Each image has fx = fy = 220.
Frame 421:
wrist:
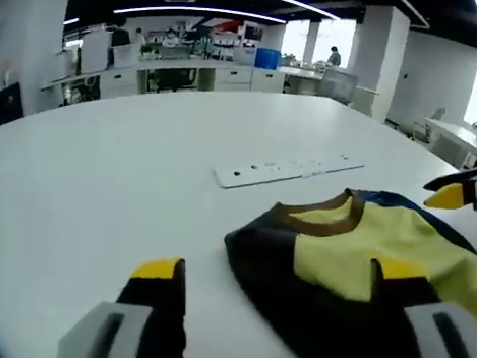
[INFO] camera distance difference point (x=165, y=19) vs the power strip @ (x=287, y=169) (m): 4.30
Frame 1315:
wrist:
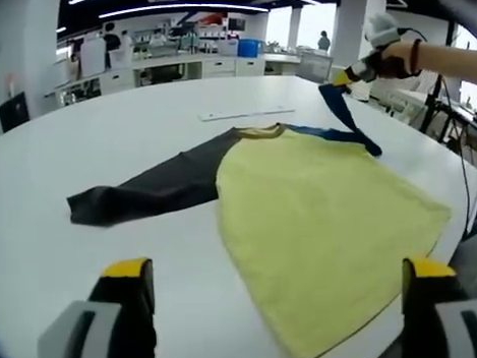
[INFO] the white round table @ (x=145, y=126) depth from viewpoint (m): 0.53
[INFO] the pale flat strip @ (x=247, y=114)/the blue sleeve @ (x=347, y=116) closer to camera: blue sleeve
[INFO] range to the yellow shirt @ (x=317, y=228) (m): 0.25
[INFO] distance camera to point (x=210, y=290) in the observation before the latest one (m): 0.17
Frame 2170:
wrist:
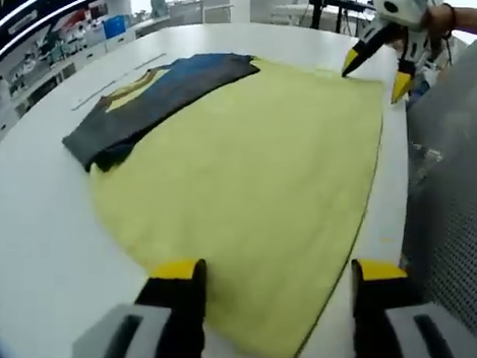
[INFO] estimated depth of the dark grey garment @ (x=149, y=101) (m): 0.28
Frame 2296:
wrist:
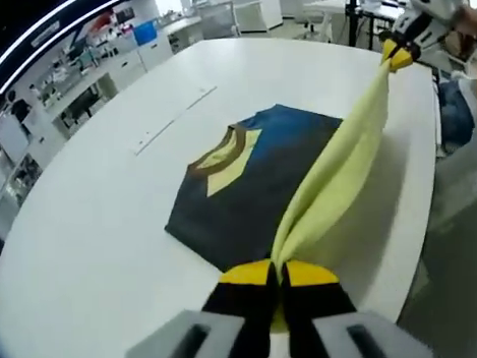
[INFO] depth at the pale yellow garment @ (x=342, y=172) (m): 0.14
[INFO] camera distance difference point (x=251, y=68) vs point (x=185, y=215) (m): 0.29
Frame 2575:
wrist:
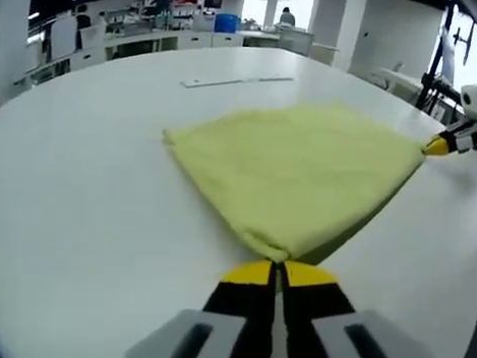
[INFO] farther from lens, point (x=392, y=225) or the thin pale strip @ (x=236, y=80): thin pale strip @ (x=236, y=80)
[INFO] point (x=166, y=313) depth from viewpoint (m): 0.11
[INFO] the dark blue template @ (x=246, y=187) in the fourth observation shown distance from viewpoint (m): 0.33
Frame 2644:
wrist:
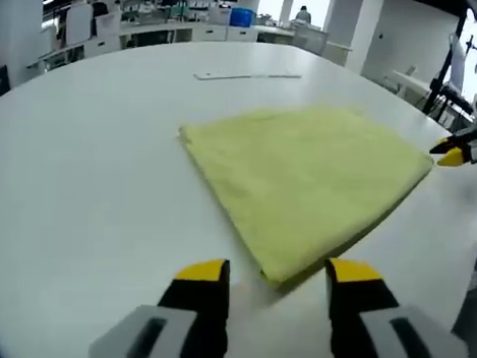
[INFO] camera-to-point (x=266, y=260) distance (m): 0.15
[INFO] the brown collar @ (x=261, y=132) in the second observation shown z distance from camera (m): 0.47
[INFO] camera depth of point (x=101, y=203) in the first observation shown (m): 0.24
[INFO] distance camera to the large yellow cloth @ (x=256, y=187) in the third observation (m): 0.16
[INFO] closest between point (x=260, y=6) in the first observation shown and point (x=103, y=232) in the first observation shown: point (x=103, y=232) in the first observation shown
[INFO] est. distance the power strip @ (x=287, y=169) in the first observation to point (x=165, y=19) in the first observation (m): 6.61
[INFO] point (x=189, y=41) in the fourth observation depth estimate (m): 2.68
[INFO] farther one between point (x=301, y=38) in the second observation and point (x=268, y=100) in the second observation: point (x=301, y=38) in the second observation
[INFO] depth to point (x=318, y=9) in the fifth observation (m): 3.15
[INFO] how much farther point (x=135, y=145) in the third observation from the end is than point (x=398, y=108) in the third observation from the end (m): 0.16
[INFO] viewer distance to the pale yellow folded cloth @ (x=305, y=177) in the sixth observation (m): 0.22
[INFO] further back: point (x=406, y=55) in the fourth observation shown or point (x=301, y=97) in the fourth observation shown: point (x=301, y=97) in the fourth observation shown
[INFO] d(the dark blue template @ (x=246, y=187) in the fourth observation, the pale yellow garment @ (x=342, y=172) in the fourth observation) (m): 0.20
